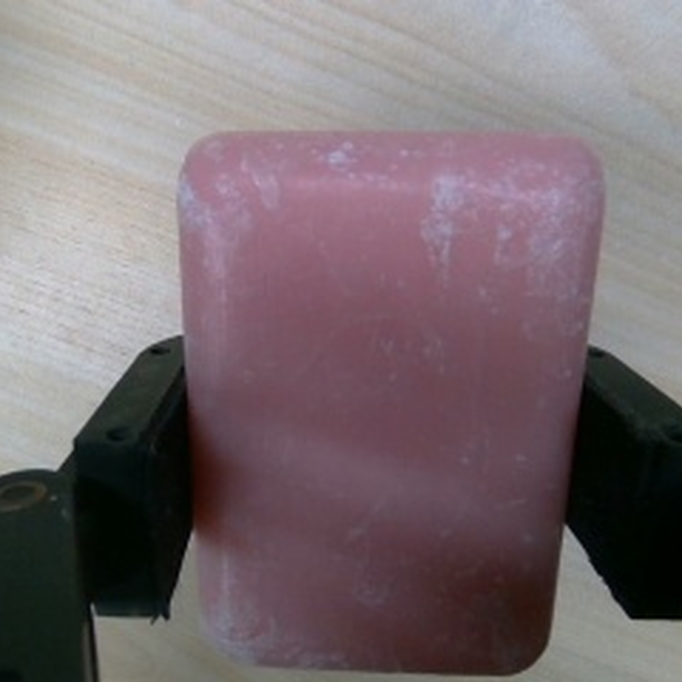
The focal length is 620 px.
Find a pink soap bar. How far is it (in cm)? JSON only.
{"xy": [390, 248], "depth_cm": 7.1}
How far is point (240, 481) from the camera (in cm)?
8.1
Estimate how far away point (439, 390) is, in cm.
7.6
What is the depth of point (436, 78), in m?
0.13
